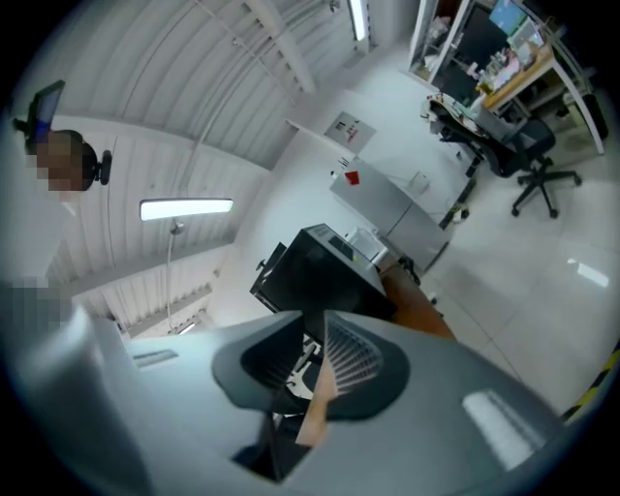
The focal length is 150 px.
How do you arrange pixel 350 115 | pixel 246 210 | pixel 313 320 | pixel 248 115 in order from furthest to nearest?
pixel 246 210 → pixel 350 115 → pixel 248 115 → pixel 313 320

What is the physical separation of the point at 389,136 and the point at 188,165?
2.459 metres

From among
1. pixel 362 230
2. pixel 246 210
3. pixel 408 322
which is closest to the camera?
pixel 408 322

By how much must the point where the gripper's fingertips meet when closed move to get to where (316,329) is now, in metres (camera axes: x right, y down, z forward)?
(0.025, 0.310, 0.444)

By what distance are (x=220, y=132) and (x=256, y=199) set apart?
1339mm

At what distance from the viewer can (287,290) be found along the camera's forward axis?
1.807 feet

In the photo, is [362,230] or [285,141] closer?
[362,230]

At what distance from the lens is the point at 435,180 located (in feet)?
4.879

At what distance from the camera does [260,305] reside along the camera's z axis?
119.52 inches

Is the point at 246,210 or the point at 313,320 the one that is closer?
the point at 313,320

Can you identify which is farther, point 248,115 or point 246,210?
point 246,210

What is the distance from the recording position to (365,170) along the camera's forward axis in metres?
1.436

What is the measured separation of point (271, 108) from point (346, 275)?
7.786ft

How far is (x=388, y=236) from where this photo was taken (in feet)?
4.885

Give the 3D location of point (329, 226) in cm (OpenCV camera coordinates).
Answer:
(27.1, -24.6, 219.1)

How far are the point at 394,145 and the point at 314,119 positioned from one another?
120.5 centimetres

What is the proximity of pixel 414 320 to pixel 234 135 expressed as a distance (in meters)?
2.370

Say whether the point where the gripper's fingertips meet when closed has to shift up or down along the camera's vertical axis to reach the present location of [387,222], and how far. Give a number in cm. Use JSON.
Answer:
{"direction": "up", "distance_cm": 27.0}

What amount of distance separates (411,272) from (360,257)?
28.1cm

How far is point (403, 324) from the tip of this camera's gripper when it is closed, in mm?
468

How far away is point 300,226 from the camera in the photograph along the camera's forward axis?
235.4 cm

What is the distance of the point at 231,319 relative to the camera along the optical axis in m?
3.579

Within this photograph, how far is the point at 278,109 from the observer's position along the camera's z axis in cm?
167.7

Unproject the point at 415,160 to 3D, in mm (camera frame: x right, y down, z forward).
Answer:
(1347, -1074, 1524)

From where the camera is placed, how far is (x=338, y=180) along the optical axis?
1514mm

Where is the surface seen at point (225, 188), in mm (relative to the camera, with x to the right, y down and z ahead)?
(-1323, -823, 1958)

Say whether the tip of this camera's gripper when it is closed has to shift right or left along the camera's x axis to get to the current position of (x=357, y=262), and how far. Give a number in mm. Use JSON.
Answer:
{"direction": "right", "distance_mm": 206}
